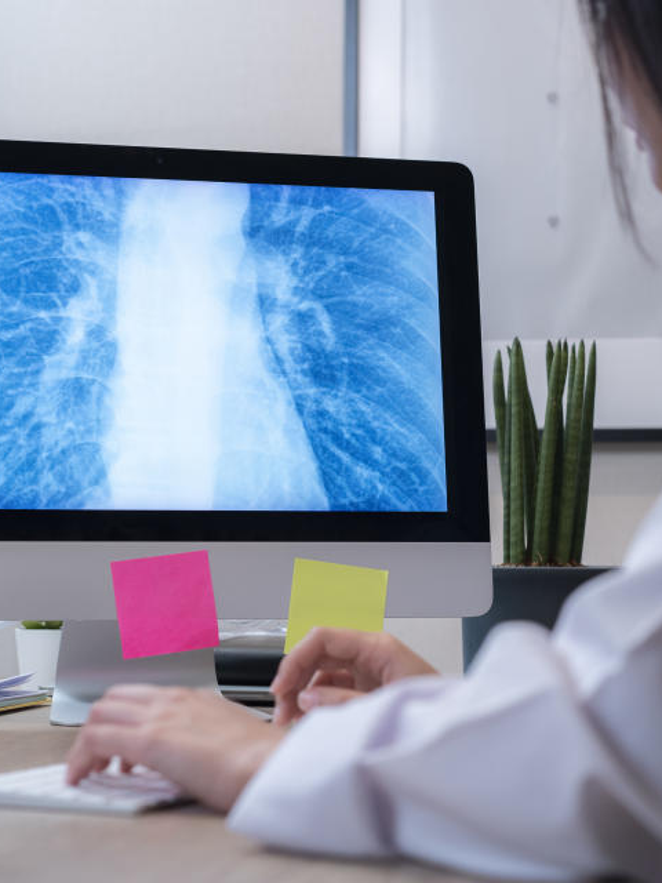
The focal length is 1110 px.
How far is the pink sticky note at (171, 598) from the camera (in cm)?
92.0
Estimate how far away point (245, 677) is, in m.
1.135
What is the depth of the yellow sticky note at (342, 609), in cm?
93.4
